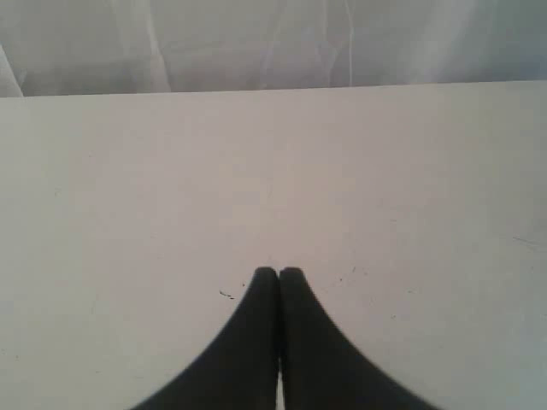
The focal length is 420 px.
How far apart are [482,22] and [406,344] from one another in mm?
563

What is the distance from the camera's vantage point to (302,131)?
0.558 meters

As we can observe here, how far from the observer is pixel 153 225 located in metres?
0.390

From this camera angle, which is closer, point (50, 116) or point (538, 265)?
point (538, 265)

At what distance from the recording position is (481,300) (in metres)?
0.310

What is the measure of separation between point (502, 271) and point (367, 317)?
0.124m

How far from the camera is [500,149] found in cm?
51.1

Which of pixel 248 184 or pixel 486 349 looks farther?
pixel 248 184

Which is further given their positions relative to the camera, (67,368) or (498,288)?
(498,288)

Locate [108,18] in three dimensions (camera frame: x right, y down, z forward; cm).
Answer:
(-23.6, -24.2, 61.2)

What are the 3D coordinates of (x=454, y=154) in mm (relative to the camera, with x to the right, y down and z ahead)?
(217, -38, 503)

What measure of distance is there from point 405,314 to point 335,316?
0.050 metres

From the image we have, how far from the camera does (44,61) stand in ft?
2.110

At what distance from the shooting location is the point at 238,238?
37.2 cm

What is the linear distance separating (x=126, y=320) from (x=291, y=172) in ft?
0.783

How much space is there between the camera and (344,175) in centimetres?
46.4

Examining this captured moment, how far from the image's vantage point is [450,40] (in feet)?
2.178

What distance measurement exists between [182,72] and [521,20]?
1.736 ft

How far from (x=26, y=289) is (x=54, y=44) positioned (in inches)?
17.42

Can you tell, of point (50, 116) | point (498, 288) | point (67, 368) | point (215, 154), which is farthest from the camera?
point (50, 116)

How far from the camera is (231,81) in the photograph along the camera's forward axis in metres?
0.683

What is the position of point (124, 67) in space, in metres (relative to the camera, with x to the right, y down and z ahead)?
(-0.230, -0.184, 0.659)

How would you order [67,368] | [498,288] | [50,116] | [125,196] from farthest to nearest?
1. [50,116]
2. [125,196]
3. [498,288]
4. [67,368]
